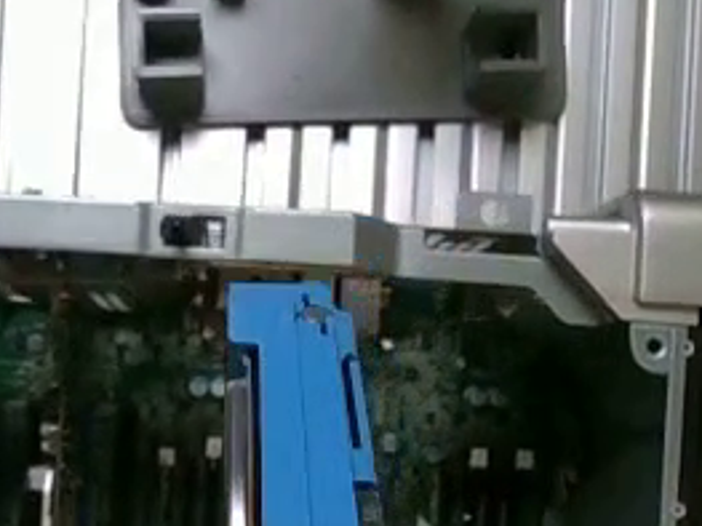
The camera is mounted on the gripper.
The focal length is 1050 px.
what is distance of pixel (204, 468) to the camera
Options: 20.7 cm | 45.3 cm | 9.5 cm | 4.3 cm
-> 45.3 cm
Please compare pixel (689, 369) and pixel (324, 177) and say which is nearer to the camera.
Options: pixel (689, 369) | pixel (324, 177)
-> pixel (689, 369)
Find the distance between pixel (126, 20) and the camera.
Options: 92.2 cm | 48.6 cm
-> 48.6 cm
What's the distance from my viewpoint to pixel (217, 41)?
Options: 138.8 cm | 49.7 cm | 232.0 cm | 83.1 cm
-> 49.7 cm
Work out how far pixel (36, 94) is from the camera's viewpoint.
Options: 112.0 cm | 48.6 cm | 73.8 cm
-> 48.6 cm
